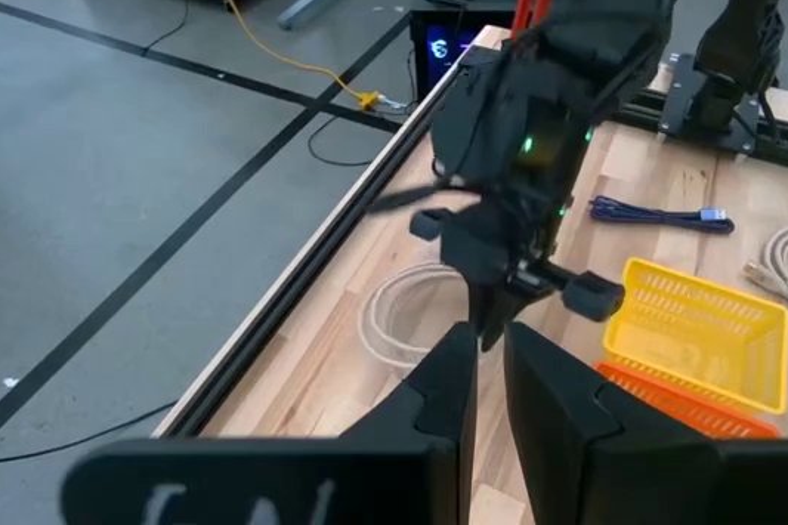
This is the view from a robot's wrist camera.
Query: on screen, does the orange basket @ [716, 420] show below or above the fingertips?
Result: Below.
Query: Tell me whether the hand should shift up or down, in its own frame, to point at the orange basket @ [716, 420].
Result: down
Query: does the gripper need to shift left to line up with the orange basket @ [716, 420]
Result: No.
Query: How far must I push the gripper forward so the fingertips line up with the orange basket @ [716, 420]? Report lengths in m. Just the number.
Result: 0.234
